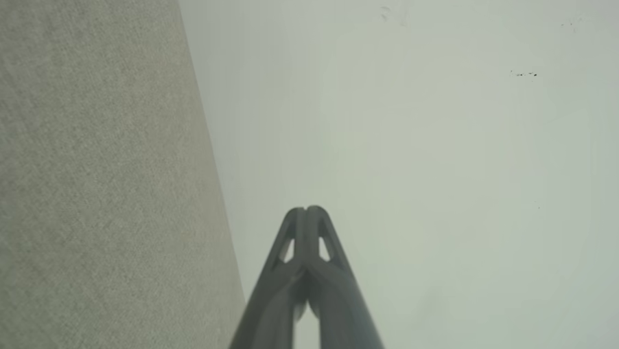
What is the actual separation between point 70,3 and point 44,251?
0.127m

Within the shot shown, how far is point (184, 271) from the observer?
30.3cm

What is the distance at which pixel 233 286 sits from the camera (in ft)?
1.499

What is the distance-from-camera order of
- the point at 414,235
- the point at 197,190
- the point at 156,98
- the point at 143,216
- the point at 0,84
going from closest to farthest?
1. the point at 0,84
2. the point at 143,216
3. the point at 156,98
4. the point at 197,190
5. the point at 414,235

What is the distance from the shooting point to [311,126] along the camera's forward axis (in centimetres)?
55.9

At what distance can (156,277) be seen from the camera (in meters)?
0.255

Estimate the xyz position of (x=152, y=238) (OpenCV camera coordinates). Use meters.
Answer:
(-0.117, 0.048, 0.250)

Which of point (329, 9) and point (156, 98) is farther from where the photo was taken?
point (329, 9)

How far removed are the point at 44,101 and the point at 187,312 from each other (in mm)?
220

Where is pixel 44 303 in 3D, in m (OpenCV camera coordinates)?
(-0.129, 0.062, 0.159)

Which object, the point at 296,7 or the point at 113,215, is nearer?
the point at 113,215

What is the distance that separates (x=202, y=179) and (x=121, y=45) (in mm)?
156

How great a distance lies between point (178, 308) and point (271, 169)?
0.337 meters

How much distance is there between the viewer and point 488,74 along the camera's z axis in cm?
50.9

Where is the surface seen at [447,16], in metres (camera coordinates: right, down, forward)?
(0.198, -0.227, 0.485)

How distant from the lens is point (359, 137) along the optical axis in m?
0.560

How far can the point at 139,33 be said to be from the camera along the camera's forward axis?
0.242 m

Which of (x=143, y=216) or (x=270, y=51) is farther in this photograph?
(x=270, y=51)

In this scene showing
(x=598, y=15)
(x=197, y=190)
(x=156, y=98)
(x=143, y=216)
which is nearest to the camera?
(x=143, y=216)

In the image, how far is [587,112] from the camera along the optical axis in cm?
51.5

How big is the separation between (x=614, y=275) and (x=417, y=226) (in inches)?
16.25

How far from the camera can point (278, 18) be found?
19.75 inches

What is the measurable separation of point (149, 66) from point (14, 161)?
13.2 cm
